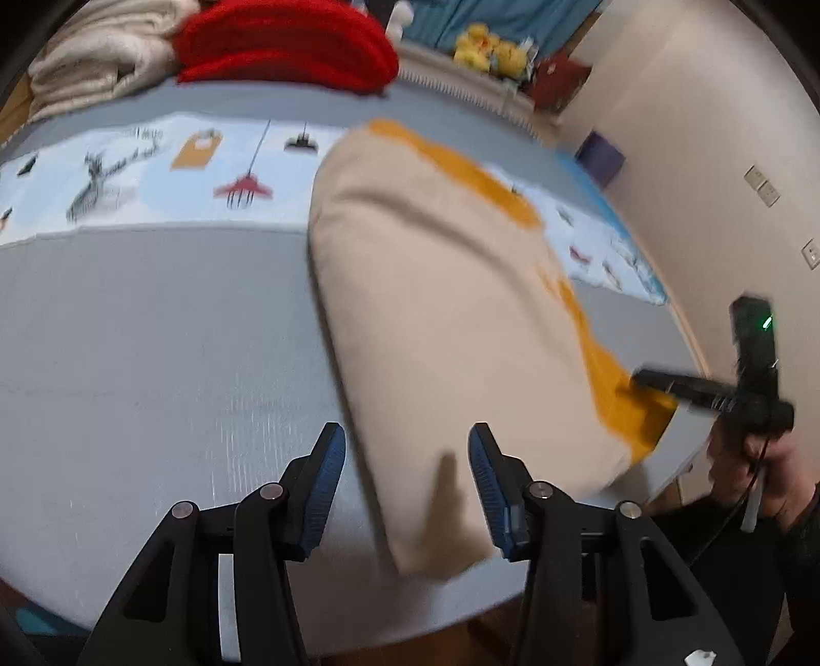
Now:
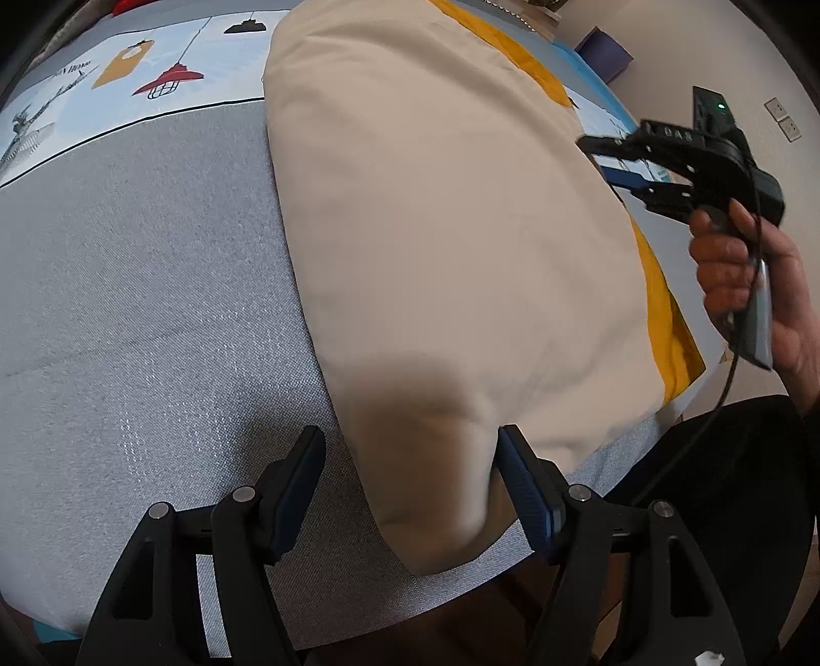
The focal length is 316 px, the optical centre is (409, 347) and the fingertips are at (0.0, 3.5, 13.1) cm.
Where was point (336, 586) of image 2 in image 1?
[351, 600]
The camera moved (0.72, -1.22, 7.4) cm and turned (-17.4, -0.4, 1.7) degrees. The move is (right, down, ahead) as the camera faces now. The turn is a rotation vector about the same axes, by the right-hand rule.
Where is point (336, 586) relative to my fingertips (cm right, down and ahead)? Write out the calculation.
Same point in image 1: (351, 600)
Lens distortion: too large to triangulate
Estimated depth ≈ 12.9 cm
Right of the camera ≈ -3.8 cm
Down from the camera ≈ 12.7 cm
From the fingertips = (right, down, depth) - fingertips = (-3.8, 12.7, 12.9) - (0.0, 3.5, 13.1) = (-3.8, 9.2, -0.2) cm
Is that point where the fingertips would close? no
